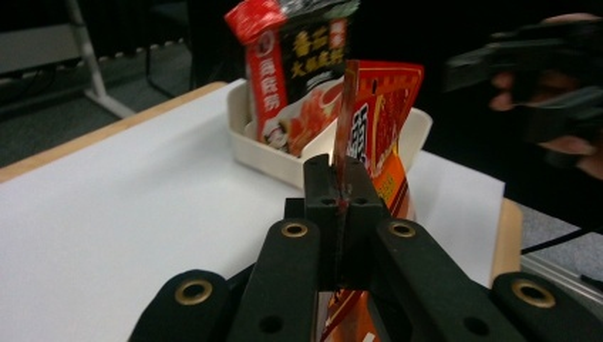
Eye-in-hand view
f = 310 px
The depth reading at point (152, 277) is 11.0 inches.
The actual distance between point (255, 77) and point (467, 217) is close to 12.2 inches.
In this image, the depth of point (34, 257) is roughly 11.0 inches.
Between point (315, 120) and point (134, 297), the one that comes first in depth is point (134, 297).
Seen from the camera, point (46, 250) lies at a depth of 11.3 inches.
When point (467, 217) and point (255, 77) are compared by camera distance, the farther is point (467, 217).
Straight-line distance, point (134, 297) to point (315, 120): 10.6 inches.
